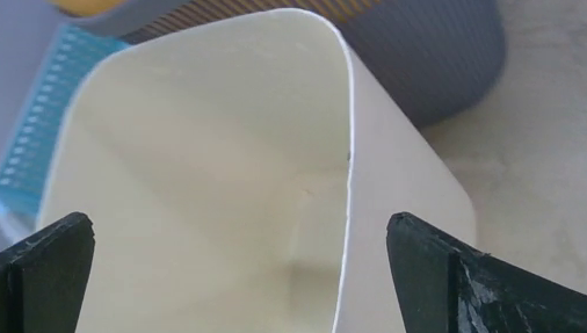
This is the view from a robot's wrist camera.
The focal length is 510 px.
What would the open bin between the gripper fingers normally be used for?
It is normally used for holding or storing things.
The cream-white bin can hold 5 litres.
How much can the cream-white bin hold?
5 litres
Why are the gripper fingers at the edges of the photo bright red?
They aren't red; the gripper fingers are black.
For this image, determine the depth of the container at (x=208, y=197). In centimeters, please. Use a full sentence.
The scene depth at the container at (x=208, y=197) is 41.6 cm.
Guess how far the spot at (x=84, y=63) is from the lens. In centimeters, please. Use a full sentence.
The scene depth at the spot at (x=84, y=63) is 66.3 cm.
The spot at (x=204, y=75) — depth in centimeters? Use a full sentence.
The camera is separated from the spot at (x=204, y=75) by 31.4 cm.
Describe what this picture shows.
A close view of an open cream-white bin between two black gripper fingers, with a blurry dark grey container and a teal perforated item behind it on a pale surface.
